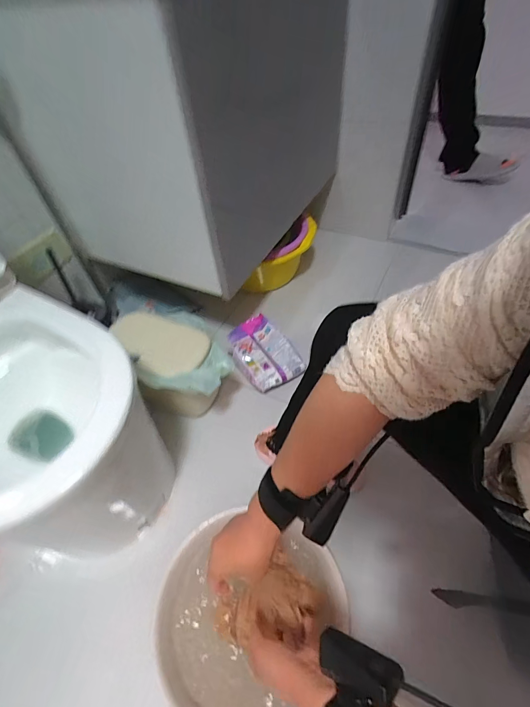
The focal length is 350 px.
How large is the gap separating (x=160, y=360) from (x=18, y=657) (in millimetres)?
577

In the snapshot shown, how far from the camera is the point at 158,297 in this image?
1179 millimetres

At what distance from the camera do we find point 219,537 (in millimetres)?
415

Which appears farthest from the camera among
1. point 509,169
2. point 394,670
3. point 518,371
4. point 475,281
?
point 509,169

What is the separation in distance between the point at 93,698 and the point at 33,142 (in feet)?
3.420

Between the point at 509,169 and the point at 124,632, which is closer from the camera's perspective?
the point at 124,632

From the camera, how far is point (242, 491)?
0.889m

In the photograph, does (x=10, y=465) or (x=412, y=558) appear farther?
(x=412, y=558)

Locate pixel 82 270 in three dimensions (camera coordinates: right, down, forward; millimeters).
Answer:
(-503, -230, 953)

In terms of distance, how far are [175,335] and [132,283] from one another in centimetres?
45.7

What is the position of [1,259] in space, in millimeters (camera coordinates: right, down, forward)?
(-471, -169, 618)

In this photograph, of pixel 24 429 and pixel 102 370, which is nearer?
pixel 102 370

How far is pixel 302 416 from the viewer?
344 mm

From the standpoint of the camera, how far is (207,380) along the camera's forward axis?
2.369 ft

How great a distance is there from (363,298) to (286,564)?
1117 mm

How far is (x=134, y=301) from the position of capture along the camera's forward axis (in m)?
1.173

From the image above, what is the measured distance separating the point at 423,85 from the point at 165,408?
1.253 meters

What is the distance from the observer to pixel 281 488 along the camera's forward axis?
35.9 centimetres

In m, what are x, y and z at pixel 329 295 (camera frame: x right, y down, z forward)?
(0.268, -0.244, 1.444)

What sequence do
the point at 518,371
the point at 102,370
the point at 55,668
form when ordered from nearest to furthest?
the point at 518,371 < the point at 102,370 < the point at 55,668

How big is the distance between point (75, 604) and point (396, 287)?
1.432m

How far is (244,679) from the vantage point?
1.739 ft

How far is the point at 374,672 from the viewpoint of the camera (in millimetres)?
290
